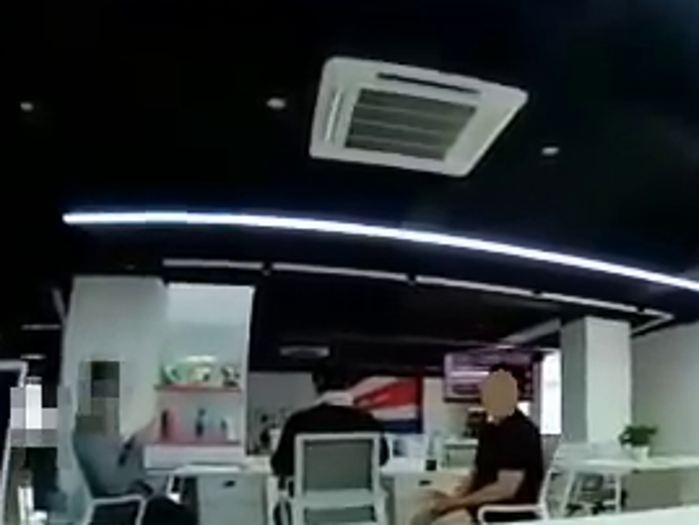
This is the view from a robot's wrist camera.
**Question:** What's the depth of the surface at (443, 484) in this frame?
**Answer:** About 3.0m

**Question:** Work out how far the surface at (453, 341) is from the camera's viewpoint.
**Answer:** About 5.3m

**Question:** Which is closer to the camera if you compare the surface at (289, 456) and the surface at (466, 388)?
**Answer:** The surface at (289, 456)

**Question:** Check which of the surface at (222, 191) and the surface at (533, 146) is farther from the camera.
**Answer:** The surface at (222, 191)

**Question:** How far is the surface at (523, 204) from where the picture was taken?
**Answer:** About 3.7m

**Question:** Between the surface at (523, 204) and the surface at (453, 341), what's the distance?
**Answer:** About 2.0m

